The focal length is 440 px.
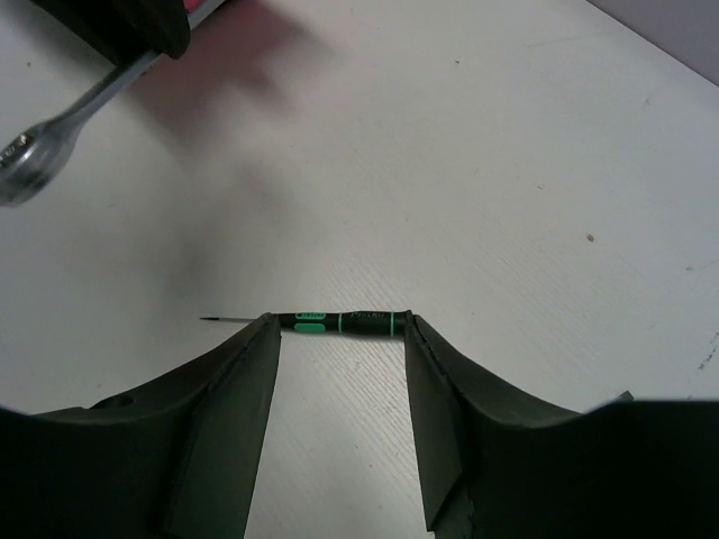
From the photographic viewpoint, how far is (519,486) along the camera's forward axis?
0.174ft

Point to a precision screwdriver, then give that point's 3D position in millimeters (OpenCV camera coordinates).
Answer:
(348, 321), at (-7, 31, 297)

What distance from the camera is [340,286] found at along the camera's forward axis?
32.0 cm

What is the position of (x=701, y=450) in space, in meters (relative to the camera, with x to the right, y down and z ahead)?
(0.024, 0.012, 0.031)

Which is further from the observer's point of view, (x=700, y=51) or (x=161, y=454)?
(x=700, y=51)

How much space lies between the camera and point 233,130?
0.381 meters

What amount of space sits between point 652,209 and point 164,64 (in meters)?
0.450

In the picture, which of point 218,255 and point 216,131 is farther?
point 216,131

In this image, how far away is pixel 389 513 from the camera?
25.9 centimetres

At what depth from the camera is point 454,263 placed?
0.327m

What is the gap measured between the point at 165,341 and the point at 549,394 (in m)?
0.262

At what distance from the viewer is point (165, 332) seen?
0.306m

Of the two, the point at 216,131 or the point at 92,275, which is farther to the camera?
the point at 216,131

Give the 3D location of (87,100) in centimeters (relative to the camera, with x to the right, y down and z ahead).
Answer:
(-7.6, -4.9, 12.1)

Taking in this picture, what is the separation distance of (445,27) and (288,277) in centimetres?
30.6

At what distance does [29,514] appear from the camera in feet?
0.138

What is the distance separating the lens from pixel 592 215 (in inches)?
13.55

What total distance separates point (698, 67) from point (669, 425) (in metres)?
0.519
